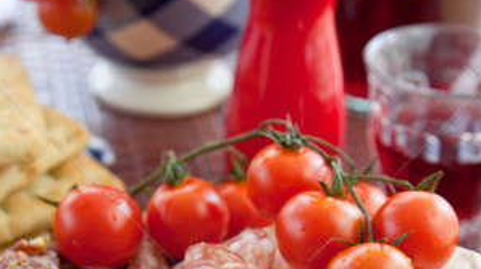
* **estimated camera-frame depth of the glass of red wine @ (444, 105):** 0.689 metres
